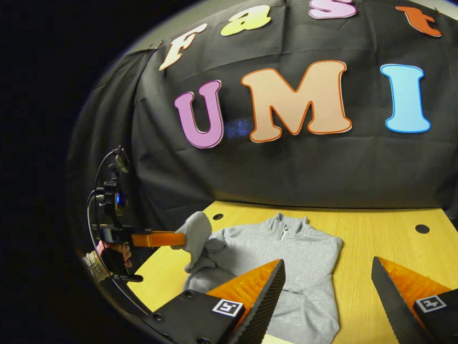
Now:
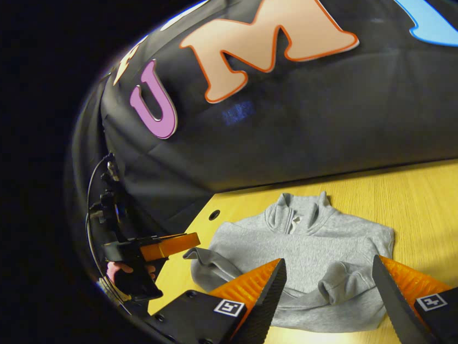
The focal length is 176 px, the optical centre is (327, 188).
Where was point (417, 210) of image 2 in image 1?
[357, 234]
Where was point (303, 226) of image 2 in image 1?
[290, 234]
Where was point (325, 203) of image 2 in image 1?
[306, 223]
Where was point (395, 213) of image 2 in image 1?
[344, 233]
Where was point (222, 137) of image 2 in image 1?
[245, 164]
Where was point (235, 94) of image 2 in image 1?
[269, 141]
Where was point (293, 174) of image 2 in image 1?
[285, 201]
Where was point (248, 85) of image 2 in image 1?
[279, 138]
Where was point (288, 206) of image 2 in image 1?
[281, 221]
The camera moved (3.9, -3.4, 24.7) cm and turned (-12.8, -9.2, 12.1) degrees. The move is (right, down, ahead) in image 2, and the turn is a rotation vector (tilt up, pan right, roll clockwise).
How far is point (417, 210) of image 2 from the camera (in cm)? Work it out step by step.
In image 1: (357, 234)
Lens distortion: too large to triangulate
Depth ~ 28.6 cm
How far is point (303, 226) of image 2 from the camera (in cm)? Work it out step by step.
In image 1: (290, 234)
Lens distortion: too large to triangulate
Depth ~ 32.3 cm
